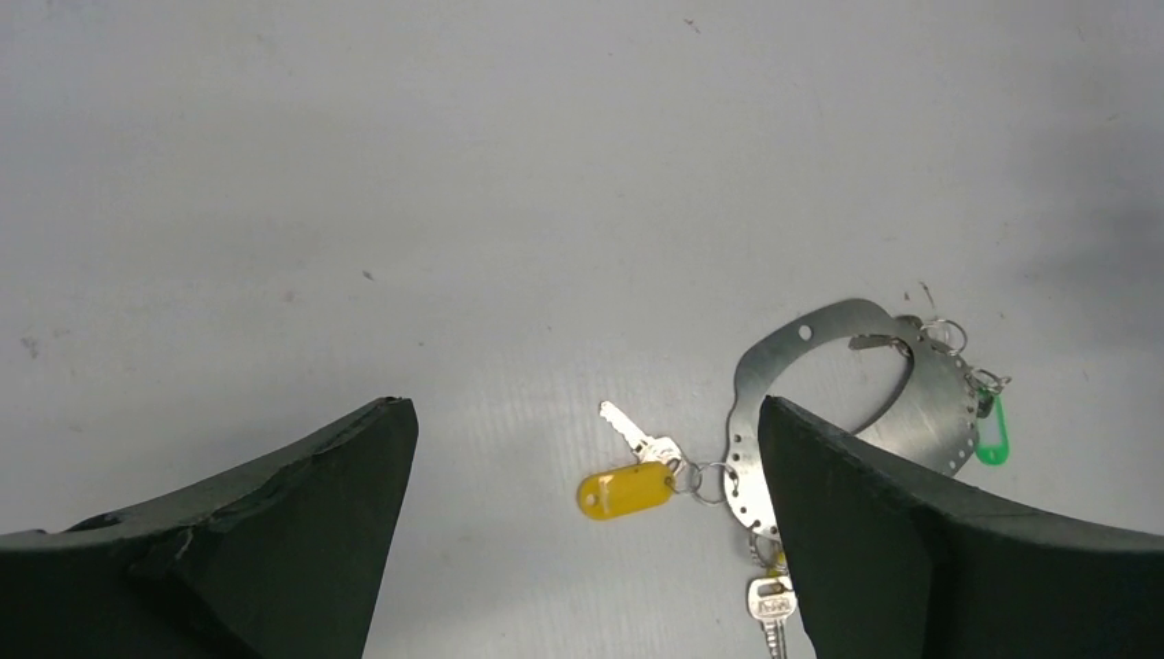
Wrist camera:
> Suppose the robot is aiming for the yellow tag at 623,490 but is positioned above the green tag at 991,452 by mistake. To fix this, should it move left or right? Answer in JSON.
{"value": "left"}
> In this photo, which edge of the green tag at 991,452 faces toward the yellow tag at 623,490: right or left? Answer in JSON.
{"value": "left"}
